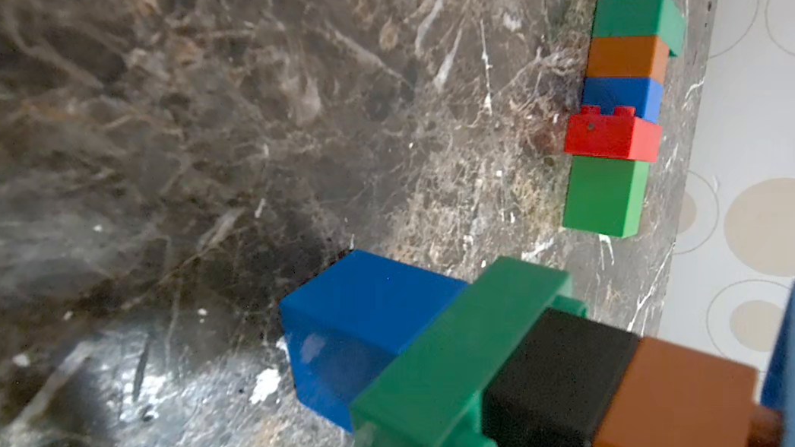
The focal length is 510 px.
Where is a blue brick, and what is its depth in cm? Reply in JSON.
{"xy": [355, 316], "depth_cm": 12.3}
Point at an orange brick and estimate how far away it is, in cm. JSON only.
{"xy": [669, 443], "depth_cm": 8.2}
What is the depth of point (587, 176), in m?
0.279
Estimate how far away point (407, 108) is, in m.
0.161
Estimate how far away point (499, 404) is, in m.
0.094
